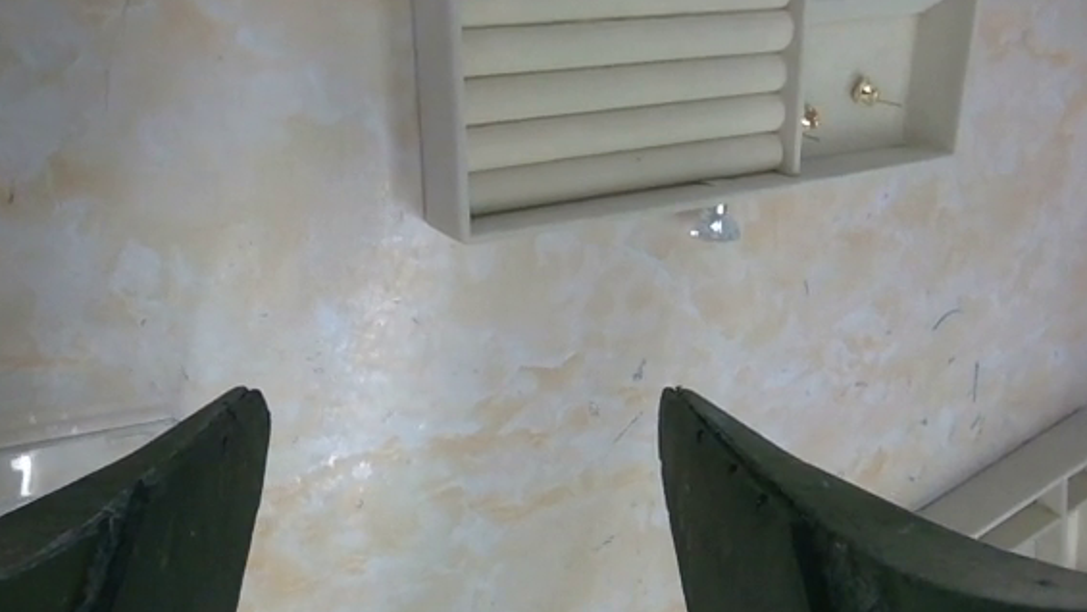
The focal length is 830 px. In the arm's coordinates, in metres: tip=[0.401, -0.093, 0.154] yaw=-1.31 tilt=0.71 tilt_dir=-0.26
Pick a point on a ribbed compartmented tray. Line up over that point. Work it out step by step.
Ribbed compartmented tray: at (439, 64)
Where the gripper would land: (291, 250)
Gap right in the image ≈ 0.044 m
Gap up in the image ≈ 0.059 m
Image right, in the arm's axes = (cos(yaw), sin(yaw)) = (cos(-1.31), sin(-1.31)) = (0.258, -0.966)
Image up, in the arm's axes = (-sin(yaw), cos(yaw)) = (0.966, 0.258)
Move = gap right × image right + gap up × image up = 0.044 × (0.258, -0.966) + 0.059 × (0.966, 0.258) = (0.068, -0.027) m
Goal = tip + move = (0.401, -0.093) + (0.068, -0.027) = (0.469, -0.120) m
Length of the move = √(0.068² + (-0.027)²) = 0.073 m
Lined up before the move (within 0.02 m)? 0.073 ≥ 0.02, so no
